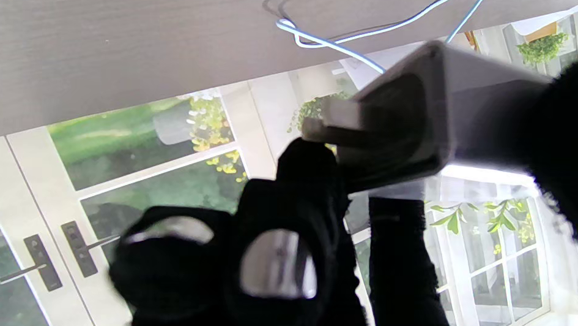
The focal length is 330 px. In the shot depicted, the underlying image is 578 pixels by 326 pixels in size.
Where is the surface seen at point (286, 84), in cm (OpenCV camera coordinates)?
(-0.3, -12.0, 52.1)

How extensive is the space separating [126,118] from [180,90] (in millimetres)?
100

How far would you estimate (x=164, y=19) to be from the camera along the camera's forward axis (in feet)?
0.694

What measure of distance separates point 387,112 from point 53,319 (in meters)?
0.534

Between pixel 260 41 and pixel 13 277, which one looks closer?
pixel 260 41

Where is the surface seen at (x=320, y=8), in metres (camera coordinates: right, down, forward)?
(0.026, -0.123, 0.272)

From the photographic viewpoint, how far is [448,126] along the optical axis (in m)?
0.072

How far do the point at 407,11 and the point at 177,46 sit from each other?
241 mm

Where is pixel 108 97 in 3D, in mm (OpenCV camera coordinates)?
(-179, -64, 343)

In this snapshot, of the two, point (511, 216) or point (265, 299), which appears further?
point (511, 216)

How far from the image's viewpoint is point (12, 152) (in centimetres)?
41.7

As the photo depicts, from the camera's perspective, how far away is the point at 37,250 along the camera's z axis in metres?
0.431

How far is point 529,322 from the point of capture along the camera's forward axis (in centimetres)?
76.1

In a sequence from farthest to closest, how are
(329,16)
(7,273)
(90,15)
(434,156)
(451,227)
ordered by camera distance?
(451,227) > (7,273) > (329,16) > (90,15) > (434,156)

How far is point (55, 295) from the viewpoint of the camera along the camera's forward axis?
1.443 feet

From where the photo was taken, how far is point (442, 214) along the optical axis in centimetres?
64.3

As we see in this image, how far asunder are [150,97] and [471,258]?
67.4 centimetres

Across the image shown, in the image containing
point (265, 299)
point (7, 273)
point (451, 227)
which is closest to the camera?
point (265, 299)

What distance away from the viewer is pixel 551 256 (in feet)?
2.498

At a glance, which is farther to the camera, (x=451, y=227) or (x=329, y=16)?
(x=451, y=227)

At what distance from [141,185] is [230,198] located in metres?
0.123

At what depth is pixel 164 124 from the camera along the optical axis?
468 mm

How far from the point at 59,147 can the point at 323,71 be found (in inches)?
15.02
